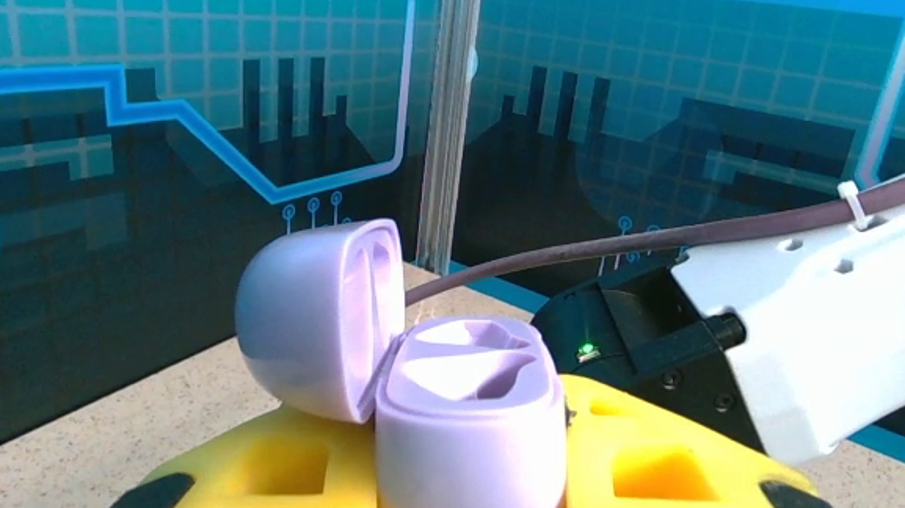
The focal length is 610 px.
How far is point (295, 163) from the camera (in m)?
0.676
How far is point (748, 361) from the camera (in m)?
0.169
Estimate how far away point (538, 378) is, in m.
0.067
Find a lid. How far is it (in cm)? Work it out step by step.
Location: (320, 308)
Edges: (319, 229), (319, 414)
Apparent span = 414 − 229 = 185 px
Real span ≈ 2.1 cm
Distance = focal length × real span / apparent span = 610 × 2.1 / 185 = 6.9 cm
